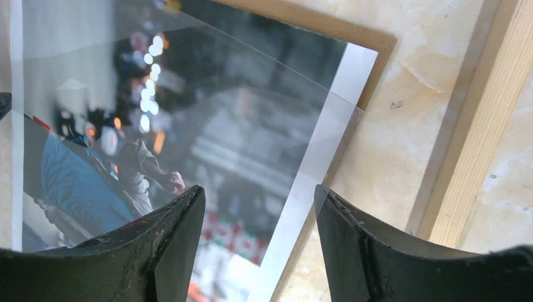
### Lateral shift needed to align the end effector with the brown backing board at <285, 12>? In millimeters, please. A rough figure will do.
Approximately 16 mm to the right.

### Along the tool's pointing axis, how far past the tip is the brown backing board at <285, 12>? In millimeters, please. A rough figure will do.
90 mm from the fingertips.

